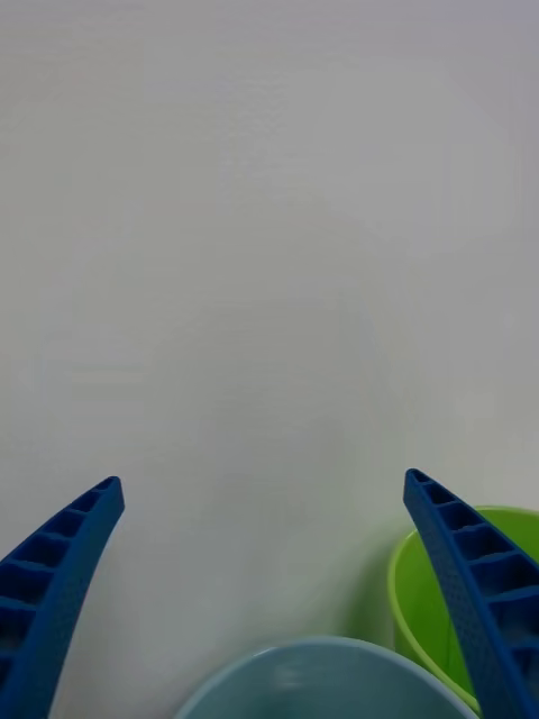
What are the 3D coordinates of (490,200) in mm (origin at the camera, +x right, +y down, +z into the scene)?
(152, -111, 300)

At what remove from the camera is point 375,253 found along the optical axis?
9.75 inches

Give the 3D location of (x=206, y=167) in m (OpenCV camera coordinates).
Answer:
(-0.027, -0.085, 0.192)

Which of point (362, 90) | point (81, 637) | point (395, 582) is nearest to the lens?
point (81, 637)

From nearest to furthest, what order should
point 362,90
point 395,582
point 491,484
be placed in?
point 362,90 → point 395,582 → point 491,484

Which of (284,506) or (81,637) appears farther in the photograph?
(284,506)

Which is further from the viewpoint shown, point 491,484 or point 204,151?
point 491,484

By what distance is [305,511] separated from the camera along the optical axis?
258mm

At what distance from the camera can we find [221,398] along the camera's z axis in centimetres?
20.6

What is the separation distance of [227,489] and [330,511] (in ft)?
0.281

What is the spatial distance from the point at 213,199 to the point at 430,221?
0.145 meters

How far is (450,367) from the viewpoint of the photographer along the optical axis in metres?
0.318

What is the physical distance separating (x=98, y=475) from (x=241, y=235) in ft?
0.402

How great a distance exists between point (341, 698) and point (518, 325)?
30.2 centimetres

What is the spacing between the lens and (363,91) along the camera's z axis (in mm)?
230

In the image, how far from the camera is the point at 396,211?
0.831ft

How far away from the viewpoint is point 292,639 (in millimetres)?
246

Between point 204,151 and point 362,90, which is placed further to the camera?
point 362,90

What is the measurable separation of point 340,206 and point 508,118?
0.166 metres

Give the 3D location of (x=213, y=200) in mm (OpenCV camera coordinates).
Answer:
(-24, -72, 195)

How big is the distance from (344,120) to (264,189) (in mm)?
63

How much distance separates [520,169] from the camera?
0.315 m

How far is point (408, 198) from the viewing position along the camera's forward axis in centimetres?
25.7
